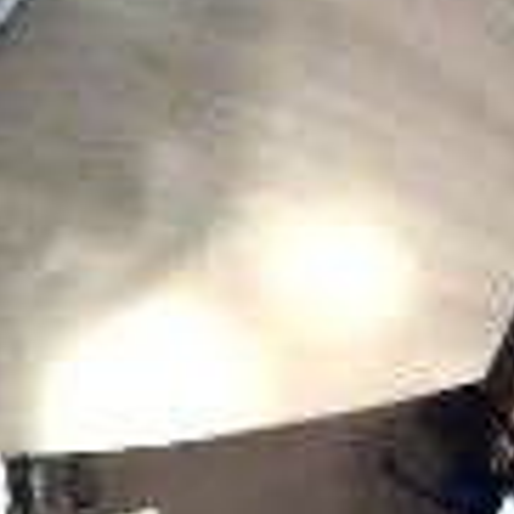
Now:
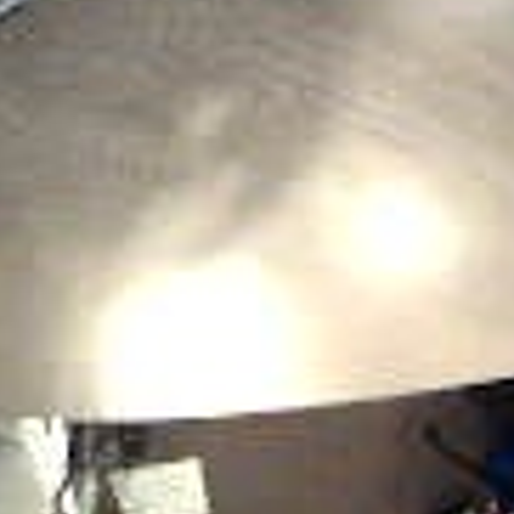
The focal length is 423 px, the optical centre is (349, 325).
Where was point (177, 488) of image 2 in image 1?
out of view
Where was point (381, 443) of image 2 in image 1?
[340, 481]
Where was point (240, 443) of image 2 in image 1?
[197, 492]
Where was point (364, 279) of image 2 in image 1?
[261, 311]
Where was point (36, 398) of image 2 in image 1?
out of view
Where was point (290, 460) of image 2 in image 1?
[248, 504]
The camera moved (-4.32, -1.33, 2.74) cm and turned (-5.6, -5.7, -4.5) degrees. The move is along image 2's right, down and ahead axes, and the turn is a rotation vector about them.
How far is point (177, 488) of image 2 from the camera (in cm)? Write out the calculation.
Match in image 1: out of view, so can't triangulate
Estimated depth ≈ 124.7 cm
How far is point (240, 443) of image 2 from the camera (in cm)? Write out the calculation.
Match in image 1: (197, 492)
Lens distortion: too large to triangulate
Estimated depth ≈ 128.0 cm
